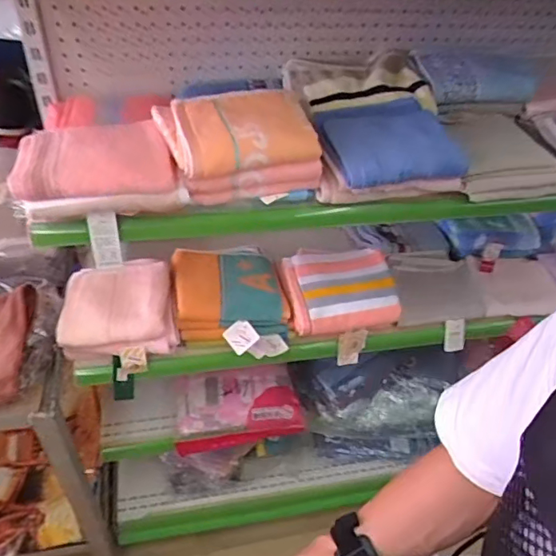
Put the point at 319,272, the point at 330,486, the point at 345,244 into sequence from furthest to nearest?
the point at 330,486
the point at 345,244
the point at 319,272

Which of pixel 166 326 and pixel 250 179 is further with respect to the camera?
pixel 166 326

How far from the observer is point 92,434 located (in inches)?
53.94

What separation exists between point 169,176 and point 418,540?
487 mm

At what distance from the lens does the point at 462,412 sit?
44.5 cm

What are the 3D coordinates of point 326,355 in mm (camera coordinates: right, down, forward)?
(92, 147, 1000)

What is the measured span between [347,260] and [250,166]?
1.320ft

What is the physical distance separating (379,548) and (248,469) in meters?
0.895

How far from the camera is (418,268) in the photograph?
111.8cm

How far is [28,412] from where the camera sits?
2.677ft

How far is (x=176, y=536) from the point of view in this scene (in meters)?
1.315

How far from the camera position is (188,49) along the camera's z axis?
35.05 inches

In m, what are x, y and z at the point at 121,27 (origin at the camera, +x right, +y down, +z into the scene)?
(-0.250, -0.399, 0.836)

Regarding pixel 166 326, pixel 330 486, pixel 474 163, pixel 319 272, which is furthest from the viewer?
pixel 330 486

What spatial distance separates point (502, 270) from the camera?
1.137 metres

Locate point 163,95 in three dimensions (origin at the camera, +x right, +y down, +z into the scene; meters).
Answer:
(-0.205, -0.326, 0.937)

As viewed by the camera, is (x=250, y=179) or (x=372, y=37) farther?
(x=372, y=37)

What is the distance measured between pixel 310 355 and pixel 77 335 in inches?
16.38

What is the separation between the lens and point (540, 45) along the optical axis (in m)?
1.017

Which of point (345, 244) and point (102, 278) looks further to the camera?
point (345, 244)

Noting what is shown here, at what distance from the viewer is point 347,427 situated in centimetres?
113.6

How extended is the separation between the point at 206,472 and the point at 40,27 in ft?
3.235

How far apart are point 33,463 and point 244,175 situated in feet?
3.301
